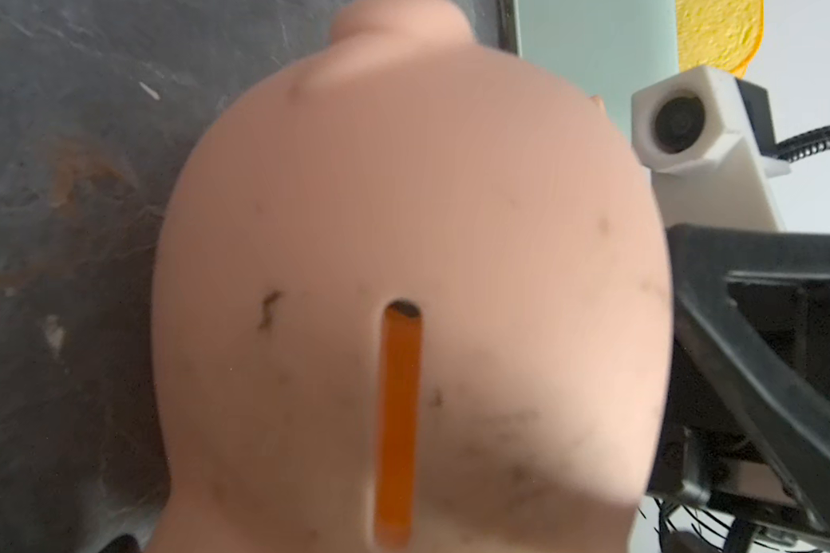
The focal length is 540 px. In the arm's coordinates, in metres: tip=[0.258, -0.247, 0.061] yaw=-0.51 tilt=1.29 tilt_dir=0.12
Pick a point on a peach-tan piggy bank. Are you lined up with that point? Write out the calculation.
Peach-tan piggy bank: pixel (414, 288)
Spot straight below the gripper: (152, 492)
Offset right in the image ≈ -0.027 m (measured in the arm's xy plane; from this camera angle, the point appears right of the landing spot)
Offset up in the image ≈ 0.039 m
Image right, in the arm's axes = (cos(yaw), sin(yaw)) = (cos(-0.51), sin(-0.51)) = (0.873, -0.488)
Image up, in the arm's axes = (-sin(yaw), cos(yaw)) = (0.488, 0.873)
Move = offset right × image right + offset up × image up = -0.027 × (0.873, -0.488) + 0.039 × (0.488, 0.873) = (-0.005, 0.047) m
Target = tip + move = (0.258, -0.247) + (-0.005, 0.047) = (0.253, -0.200) m
Length of the move = √((-0.005)² + 0.047²) = 0.047 m
Lined up (within 0.02 m)? 0.047 ≥ 0.02, so no
